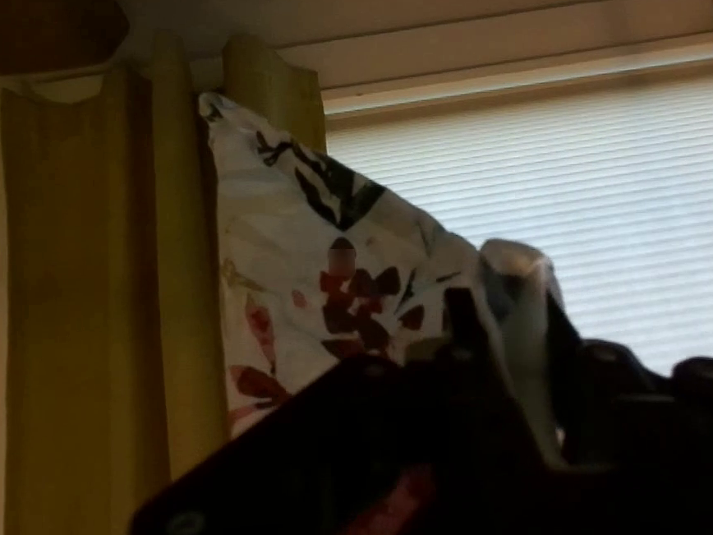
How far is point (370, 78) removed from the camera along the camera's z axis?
1.254m

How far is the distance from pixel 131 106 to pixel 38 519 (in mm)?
696

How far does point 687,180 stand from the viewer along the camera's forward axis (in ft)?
3.592

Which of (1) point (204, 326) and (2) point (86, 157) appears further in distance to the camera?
(2) point (86, 157)

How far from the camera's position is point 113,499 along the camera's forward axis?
0.873 m

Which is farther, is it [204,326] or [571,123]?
[571,123]

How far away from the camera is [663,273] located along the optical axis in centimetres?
104.4

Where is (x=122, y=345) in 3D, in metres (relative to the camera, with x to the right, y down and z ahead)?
(-0.356, 0.119, 0.942)

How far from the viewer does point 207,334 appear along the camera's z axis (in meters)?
0.919

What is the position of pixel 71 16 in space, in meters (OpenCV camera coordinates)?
(-0.477, -0.423, 1.034)

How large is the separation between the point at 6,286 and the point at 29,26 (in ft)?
1.467

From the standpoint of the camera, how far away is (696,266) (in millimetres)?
1041

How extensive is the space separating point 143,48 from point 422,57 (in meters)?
0.608

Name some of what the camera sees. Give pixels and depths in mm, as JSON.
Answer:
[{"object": "white tea towel", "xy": [367, 234], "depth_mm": 256}]

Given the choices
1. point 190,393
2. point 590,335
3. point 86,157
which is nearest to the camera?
point 190,393

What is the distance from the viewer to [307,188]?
0.268 metres

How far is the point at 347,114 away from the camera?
1.211 meters

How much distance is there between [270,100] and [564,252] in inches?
23.24
